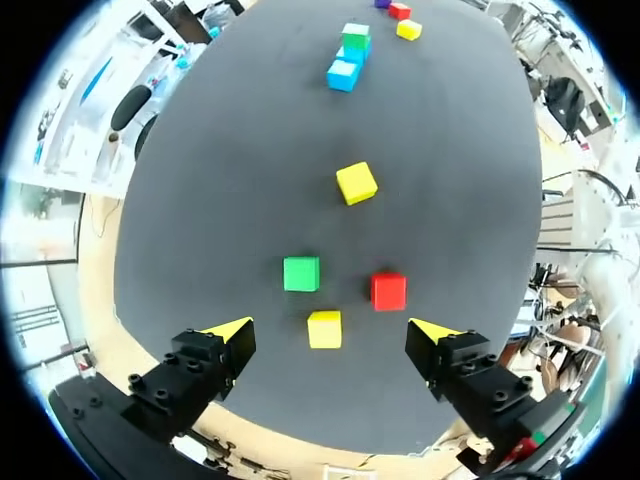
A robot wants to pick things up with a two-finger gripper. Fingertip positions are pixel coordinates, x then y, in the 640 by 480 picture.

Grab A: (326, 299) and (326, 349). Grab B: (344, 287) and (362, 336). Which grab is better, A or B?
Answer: A

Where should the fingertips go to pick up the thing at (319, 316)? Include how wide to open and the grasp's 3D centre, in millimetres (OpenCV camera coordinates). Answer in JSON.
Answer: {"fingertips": [[302, 325], [351, 325]], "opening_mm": 53, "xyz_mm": [-3, 86, 211]}

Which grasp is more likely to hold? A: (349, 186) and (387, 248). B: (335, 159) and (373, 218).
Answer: B

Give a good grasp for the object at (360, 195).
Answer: [[331, 196], [378, 178]]

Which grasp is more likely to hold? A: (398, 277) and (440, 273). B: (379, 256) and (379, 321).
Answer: B

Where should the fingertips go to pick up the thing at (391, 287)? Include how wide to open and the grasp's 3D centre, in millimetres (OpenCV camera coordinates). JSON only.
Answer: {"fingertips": [[361, 289], [409, 288]], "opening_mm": 50, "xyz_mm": [57, 46, 206]}

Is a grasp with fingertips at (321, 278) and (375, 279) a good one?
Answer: No

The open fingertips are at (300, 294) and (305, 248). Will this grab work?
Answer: Yes

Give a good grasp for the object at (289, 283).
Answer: [[280, 271], [328, 272]]

